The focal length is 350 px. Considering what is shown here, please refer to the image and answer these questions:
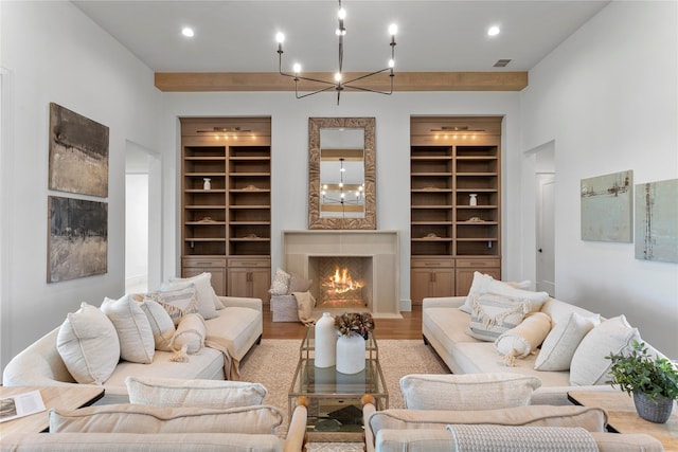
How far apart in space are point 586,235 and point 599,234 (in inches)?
9.3

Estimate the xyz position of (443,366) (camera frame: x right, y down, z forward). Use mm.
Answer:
(962, 1298, 3260)

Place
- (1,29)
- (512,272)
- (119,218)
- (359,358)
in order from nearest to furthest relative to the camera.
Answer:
(359,358) → (1,29) → (119,218) → (512,272)

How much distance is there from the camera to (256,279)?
5680 millimetres

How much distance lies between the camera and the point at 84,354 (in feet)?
6.03

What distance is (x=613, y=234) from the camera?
135 inches

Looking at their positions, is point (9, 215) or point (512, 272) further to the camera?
point (512, 272)

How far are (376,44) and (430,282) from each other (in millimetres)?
3544

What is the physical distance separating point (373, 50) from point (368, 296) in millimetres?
3563

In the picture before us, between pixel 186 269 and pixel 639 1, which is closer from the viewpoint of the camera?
pixel 639 1

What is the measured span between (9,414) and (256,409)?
40.9 inches

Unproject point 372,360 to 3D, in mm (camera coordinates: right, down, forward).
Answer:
(240, 968, 2545)

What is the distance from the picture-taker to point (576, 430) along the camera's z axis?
0.93m

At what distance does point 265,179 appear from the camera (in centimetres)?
610

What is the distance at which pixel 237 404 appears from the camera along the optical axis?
1.12m

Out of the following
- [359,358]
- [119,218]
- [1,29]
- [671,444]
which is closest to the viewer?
[671,444]

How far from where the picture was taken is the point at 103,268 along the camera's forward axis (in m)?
4.00

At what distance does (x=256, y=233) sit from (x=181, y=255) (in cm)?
124

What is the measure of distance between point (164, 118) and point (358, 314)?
4836 millimetres

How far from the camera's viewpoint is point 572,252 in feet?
13.7

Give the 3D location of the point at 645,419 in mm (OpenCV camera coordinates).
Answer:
(1163, 735, 1342)

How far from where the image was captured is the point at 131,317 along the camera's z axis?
2.16 m
